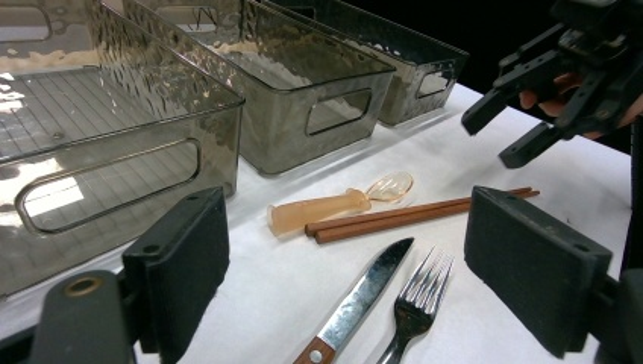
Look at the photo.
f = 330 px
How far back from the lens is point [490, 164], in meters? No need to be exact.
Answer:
About 0.37 m.
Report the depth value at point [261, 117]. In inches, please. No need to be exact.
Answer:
Roughly 9 in from the viewpoint.
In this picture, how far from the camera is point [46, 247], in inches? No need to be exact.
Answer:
6 in, roughly.
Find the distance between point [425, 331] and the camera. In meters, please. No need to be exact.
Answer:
Close to 0.19 m.
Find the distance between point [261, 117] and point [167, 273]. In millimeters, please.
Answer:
approx 190 mm
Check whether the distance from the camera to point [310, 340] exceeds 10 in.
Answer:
no
